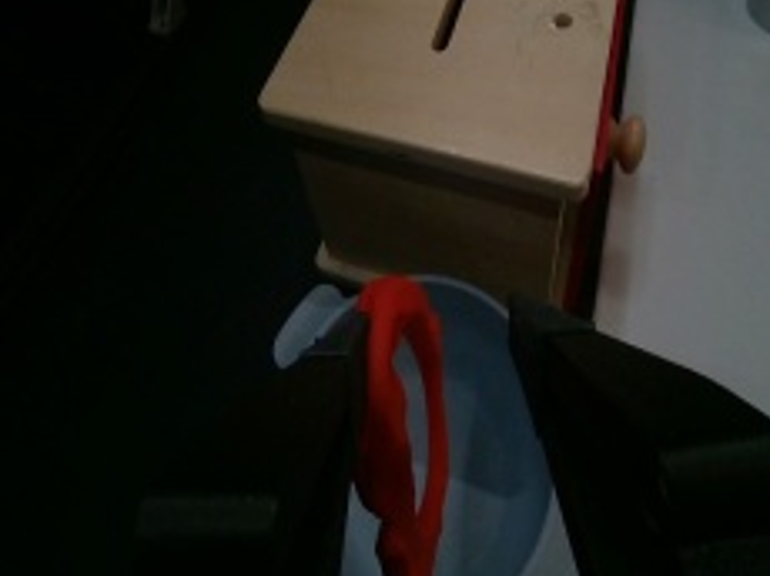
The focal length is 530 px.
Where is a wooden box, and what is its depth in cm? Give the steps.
Position in the image: (440, 92)
Edges: (276, 68), (601, 113)
Span in the image = √((601 - 276)² + (113 - 68)²) = 328 px
True span ≈ 14.3 cm
Distance from the camera = focal length × true span / span in the image = 530 × 14.3 / 328 = 23.1 cm
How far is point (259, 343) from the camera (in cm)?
29.5
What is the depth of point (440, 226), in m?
0.248
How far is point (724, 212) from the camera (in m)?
0.300
